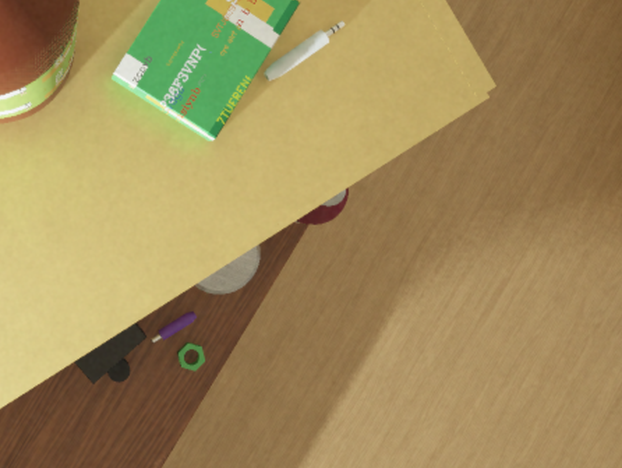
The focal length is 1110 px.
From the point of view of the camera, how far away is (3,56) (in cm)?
37.8

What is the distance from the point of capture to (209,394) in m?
1.836

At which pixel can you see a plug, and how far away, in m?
(175,326), 1.161 m

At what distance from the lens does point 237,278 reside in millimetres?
1151

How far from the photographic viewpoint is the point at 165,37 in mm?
599

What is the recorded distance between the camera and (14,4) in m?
0.360

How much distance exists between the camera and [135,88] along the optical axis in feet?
1.971

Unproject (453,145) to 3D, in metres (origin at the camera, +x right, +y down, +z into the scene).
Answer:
(0.242, -0.150, 1.916)

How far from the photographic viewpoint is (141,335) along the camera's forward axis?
3.624 feet

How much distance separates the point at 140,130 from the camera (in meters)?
0.626

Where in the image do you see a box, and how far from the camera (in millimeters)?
[205,39], 604 millimeters
